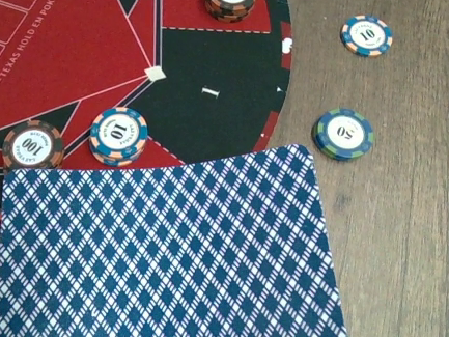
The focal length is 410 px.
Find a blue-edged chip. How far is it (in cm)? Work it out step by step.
Location: (342, 132)
Endpoints: (323, 115), (363, 155)
Size in the image = √((363 − 323)² + (155 − 115)²) = 57 px
Physical size ≈ 4.1 cm
Depth = focal length × physical size ÷ size in the image = 410 × 4.1 ÷ 57 = 29.5 cm
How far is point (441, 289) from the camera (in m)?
0.259
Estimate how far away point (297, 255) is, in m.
0.071
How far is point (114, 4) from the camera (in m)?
0.339
